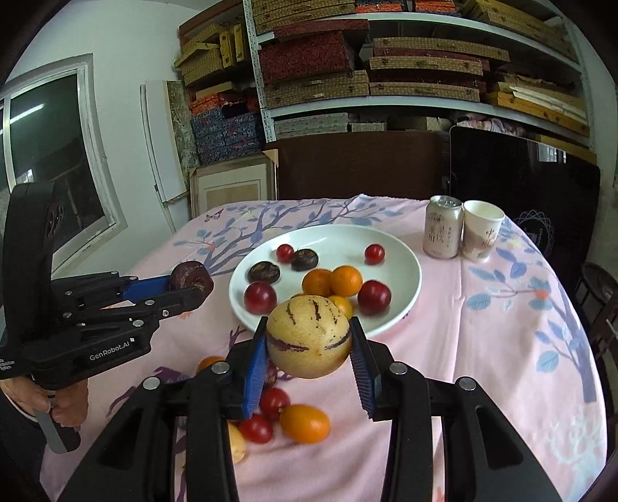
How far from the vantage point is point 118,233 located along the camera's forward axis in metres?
1.007

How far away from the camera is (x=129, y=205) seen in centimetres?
104.6

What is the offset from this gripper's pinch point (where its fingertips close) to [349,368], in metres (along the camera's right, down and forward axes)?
(0.038, 0.068, 0.090)

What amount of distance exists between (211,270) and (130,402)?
0.384 metres

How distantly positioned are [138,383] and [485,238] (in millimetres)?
518

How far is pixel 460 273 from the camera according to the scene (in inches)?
11.88

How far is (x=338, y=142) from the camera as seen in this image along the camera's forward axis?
102.8 cm

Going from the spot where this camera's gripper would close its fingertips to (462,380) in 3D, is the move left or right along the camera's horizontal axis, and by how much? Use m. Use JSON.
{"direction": "right", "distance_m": 0.051}

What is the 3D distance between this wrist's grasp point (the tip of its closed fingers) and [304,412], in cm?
8.4

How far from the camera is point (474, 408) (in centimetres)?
4.9

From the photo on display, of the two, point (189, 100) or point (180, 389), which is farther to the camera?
point (189, 100)

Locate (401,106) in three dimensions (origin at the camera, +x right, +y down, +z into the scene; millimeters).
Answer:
(456, -787, 944)

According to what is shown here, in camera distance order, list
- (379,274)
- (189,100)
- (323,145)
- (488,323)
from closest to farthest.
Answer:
1. (488,323)
2. (379,274)
3. (323,145)
4. (189,100)

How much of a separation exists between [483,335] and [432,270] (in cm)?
13.7

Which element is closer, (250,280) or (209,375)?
(209,375)

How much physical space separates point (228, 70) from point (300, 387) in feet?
5.298

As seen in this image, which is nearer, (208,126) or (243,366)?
(243,366)

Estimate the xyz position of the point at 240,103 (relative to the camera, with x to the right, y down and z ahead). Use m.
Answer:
(-0.464, -1.070, 1.282)

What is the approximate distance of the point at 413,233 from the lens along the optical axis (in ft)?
1.358

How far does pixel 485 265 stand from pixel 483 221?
0.248 ft

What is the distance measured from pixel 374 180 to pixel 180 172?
121.1 cm

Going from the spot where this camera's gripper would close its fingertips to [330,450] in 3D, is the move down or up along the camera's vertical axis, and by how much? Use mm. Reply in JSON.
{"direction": "down", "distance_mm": 118}

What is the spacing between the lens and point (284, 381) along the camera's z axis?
21.5 cm

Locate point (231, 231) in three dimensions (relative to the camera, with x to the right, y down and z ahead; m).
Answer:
(-0.183, -0.073, 0.528)

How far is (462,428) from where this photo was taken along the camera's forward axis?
0.045 meters

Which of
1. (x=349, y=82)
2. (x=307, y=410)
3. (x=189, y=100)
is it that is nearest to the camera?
(x=307, y=410)

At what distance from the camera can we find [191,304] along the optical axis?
16.5 cm
